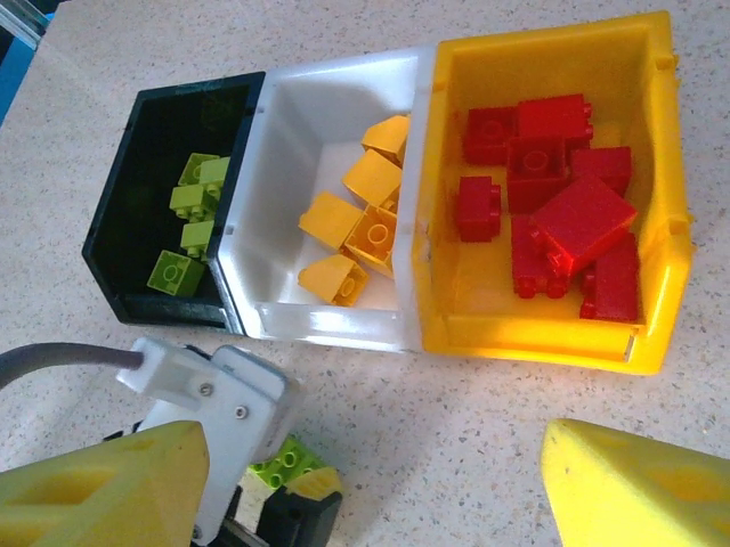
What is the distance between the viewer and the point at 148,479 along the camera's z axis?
0.230ft

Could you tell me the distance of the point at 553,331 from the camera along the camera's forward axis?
22.6 cm

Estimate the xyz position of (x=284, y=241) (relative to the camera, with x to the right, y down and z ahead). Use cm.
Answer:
(-5.9, -2.7, 32.3)

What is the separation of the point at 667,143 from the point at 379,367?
201 mm

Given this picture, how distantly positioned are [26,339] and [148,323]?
0.607 feet

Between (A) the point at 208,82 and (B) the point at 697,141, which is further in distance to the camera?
(A) the point at 208,82

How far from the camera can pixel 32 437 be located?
1.242ft

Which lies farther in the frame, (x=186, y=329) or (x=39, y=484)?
(x=186, y=329)

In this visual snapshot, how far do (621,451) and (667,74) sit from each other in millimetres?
217

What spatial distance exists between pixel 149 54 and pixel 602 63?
48.2 centimetres

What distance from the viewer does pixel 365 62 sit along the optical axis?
11.05 inches

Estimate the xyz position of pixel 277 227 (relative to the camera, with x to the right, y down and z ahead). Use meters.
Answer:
(-0.062, -0.036, 0.313)

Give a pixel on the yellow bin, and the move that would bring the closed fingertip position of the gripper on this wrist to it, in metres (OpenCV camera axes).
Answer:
[548,331], offset (0.091, -0.008, 0.135)

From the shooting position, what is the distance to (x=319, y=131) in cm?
34.6

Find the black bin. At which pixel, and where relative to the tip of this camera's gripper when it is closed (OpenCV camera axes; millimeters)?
(114, 228), offset (-189, -71, 236)

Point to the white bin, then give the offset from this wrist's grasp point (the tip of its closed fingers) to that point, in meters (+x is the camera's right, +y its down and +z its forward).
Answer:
(331, 125), offset (-0.028, -0.150, 0.245)

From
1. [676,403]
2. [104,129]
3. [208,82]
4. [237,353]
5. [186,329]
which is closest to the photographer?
[237,353]

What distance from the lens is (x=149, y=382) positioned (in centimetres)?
16.8

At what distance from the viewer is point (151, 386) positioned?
0.554 ft

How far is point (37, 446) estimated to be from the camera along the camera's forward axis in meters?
0.374
